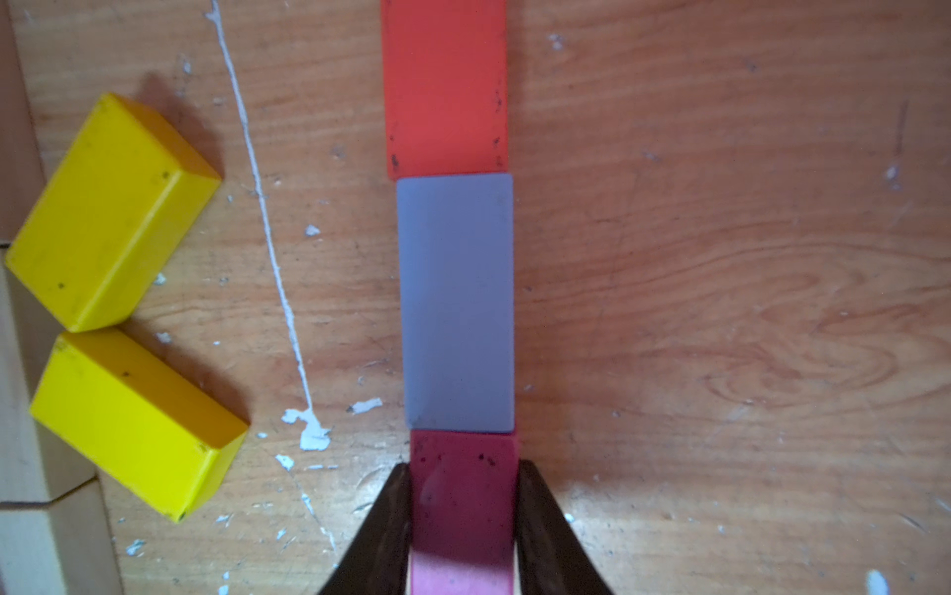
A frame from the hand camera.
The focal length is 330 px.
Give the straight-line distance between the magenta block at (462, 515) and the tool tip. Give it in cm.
Close to 1.3 cm.

